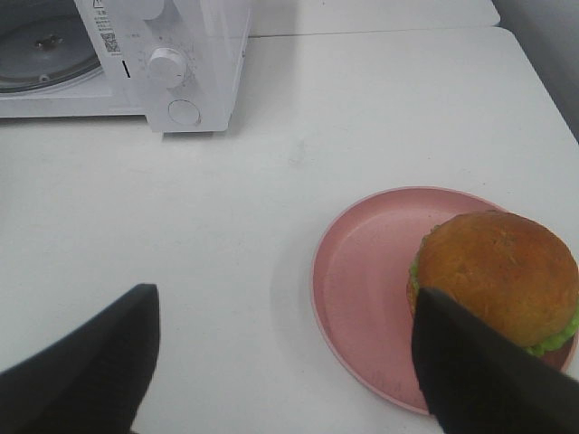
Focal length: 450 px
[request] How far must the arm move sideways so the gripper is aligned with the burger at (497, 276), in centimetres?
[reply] Right: 12.8 centimetres.
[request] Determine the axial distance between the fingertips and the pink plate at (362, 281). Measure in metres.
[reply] 0.240 metres.
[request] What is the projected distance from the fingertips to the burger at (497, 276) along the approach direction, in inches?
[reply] 5.4 inches.
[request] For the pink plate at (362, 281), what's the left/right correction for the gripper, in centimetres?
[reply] Right: 6.8 centimetres.
